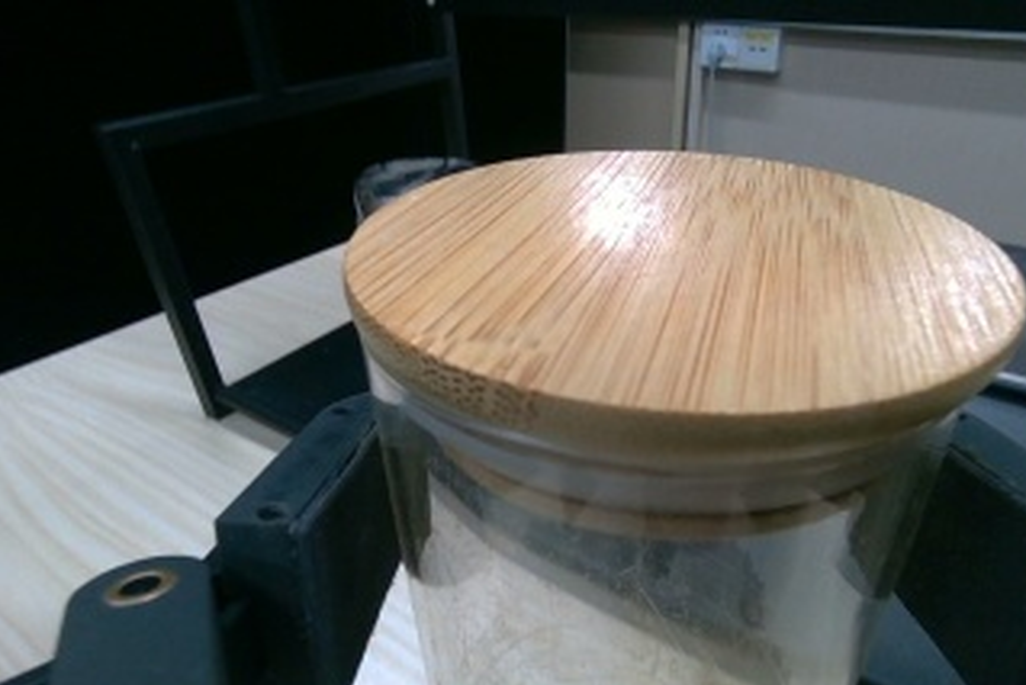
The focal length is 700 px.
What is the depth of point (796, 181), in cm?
9.2
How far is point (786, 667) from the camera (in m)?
0.064
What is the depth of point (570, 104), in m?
1.743
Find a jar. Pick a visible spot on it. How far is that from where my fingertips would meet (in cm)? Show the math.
Where the fingertips would meet: pixel (626, 440), depth ~ 11.2 cm
Jar: pixel (660, 484), depth ~ 5.2 cm
Ahead = object depth - fingertip depth = 5.2 - 11.2 = -6.0 cm
Right of the fingertips ~ -0.2 cm
Down from the fingertips ~ -0.1 cm
Straight-line distance = sqrt(ahead**2 + right**2 + down**2) = sqrt((-6.0)**2 + (-0.2)**2 + (-0.1)**2) = 6.0 cm
